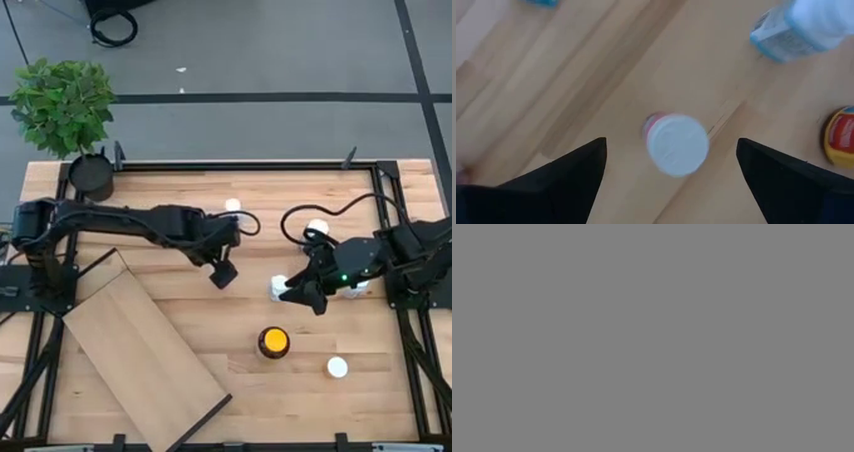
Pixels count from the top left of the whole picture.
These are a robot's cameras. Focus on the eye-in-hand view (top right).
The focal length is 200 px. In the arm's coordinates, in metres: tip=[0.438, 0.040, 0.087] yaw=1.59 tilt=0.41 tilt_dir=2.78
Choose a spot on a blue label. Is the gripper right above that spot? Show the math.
Blue label: at (804, 25)
Where the gripper would land: (669, 145)
Error right in the image ~ 0.107 m
Error up in the image ~ 0.086 m
Image right, in the arm's axes = (cos(yaw), sin(yaw)) = (cos(1.59), sin(1.59)) = (-0.019, 1.000)
Image up, in the arm's axes = (-sin(yaw), cos(yaw)) = (-1.000, -0.019)
Move = error right * image right + error up * image up = 0.107 * (-0.019, 1.000) + 0.086 * (-1.000, -0.019) = (-0.088, 0.105) m
Goal = tip + move = (0.438, 0.040) + (-0.088, 0.105) = (0.350, 0.145) m
Length of the move = sqrt((-0.088)**2 + 0.105**2) = 0.137 m
Lined up (within 0.02 m)? 0.137 >= 0.02, so no
